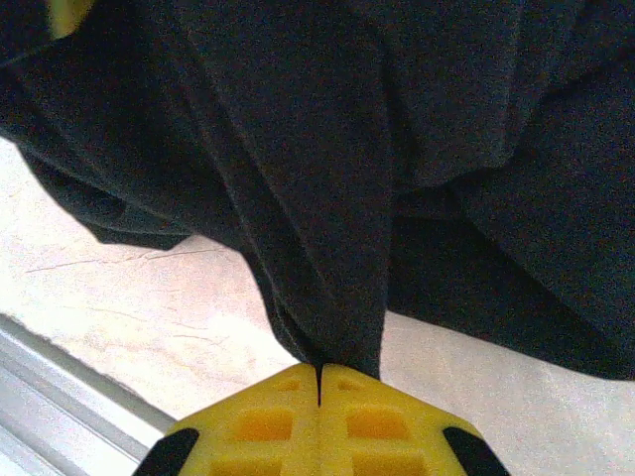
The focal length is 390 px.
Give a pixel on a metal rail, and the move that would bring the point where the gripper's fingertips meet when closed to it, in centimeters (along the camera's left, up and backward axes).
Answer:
[60, 366], offset (13.2, -3.0, -10.6)

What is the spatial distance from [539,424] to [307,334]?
87 millimetres

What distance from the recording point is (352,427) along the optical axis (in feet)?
0.23

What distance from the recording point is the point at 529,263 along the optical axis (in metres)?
0.11

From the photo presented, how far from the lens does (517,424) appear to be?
126 millimetres

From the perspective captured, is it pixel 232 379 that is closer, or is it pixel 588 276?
pixel 588 276

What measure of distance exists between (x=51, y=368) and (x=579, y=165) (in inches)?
9.68

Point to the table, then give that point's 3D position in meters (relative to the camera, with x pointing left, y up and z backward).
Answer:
[150,288], at (0.076, -0.023, -0.182)

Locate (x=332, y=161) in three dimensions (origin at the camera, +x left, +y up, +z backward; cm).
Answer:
(-0.4, 1.7, -8.5)

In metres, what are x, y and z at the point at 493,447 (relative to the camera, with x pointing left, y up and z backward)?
(-0.060, -0.069, -0.128)

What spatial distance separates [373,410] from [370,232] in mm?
39

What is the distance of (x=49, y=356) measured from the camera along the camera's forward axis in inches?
7.96

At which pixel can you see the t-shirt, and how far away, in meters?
[317, 198], 0.086 meters

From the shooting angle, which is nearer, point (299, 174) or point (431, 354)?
point (299, 174)

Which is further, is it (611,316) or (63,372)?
(63,372)

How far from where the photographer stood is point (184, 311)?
0.17 m

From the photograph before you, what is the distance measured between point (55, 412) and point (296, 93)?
21.0cm

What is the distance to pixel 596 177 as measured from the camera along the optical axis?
0.11 m

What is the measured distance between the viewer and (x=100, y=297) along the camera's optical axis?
0.632 ft

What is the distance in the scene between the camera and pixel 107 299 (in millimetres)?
191
